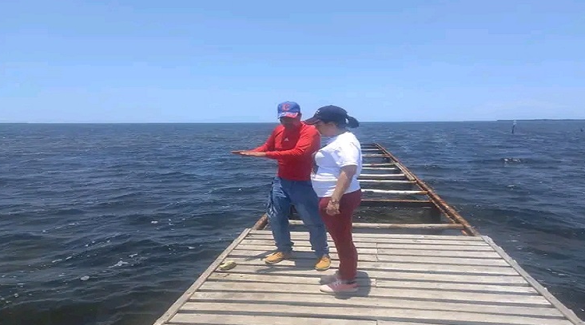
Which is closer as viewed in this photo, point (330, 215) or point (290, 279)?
point (330, 215)

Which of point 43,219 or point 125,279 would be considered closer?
point 125,279

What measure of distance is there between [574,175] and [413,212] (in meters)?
16.2

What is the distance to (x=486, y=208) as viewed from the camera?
15351 millimetres

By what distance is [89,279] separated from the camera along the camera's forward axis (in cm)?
920

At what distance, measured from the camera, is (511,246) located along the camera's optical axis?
1122cm

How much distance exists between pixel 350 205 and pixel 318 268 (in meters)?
1.29

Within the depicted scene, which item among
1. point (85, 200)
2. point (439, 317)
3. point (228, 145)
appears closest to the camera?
point (439, 317)

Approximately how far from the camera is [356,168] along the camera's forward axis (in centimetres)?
406

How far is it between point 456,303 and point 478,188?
17047mm

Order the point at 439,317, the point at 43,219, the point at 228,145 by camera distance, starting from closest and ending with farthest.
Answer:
the point at 439,317, the point at 43,219, the point at 228,145

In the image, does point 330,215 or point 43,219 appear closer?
point 330,215

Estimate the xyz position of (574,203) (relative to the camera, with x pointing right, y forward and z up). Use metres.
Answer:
(11.28, 16.45, -1.63)

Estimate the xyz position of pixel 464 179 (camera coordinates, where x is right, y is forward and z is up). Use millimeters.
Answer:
(9396, 22465, -916)

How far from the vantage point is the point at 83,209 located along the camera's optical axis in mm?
15834

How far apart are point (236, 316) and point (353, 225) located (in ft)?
12.1

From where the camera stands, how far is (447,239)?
653 centimetres

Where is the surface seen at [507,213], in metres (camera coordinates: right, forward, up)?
(7.64, 14.61, -1.82)

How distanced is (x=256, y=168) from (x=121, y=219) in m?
14.7

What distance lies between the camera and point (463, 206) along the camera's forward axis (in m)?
15.8

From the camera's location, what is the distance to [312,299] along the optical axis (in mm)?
4400

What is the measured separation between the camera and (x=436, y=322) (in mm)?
3925

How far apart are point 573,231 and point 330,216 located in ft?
38.6
